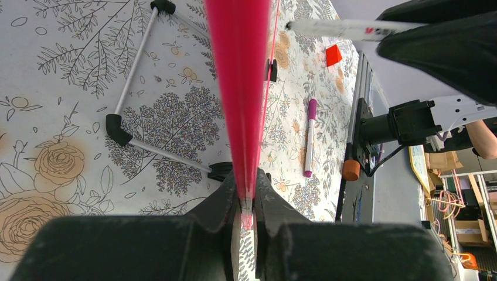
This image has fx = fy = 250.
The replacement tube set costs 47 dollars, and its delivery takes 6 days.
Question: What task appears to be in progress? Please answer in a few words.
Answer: Assembling a frame from tubes

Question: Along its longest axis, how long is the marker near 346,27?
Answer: Probably 5.8 centimeters.

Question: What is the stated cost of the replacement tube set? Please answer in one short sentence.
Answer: The replacement tube set costs 47 dollars.

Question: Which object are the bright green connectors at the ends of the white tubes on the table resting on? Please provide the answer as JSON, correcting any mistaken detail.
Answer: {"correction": "The connectors are black, not bright green.", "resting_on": "patterned tablecloth"}

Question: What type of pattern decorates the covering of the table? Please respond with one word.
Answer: Floral

